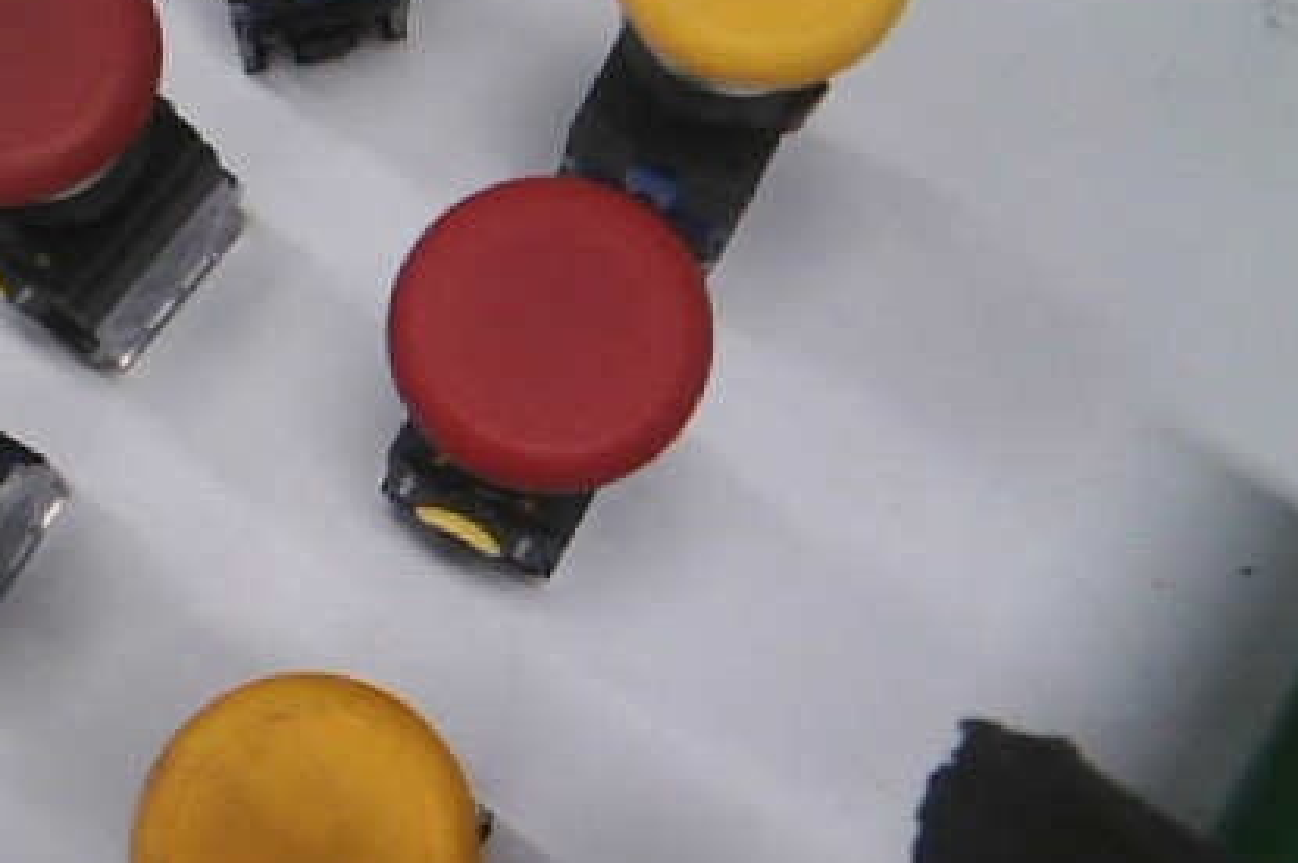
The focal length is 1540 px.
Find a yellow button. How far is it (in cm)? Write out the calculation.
Position in the image: (311, 820)
Edges: (132, 856), (476, 856)
Size in pixels = 476 − 132 = 344 px
Actual size ≈ 3.7 cm
Distance from the camera = focal length × actual size / size in pixels = 1540 × 3.7 / 344 = 16.6 cm
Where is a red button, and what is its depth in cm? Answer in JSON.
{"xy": [4, 35], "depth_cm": 18.5}
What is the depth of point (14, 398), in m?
0.253
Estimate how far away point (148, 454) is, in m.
0.252
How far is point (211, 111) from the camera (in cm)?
26.3
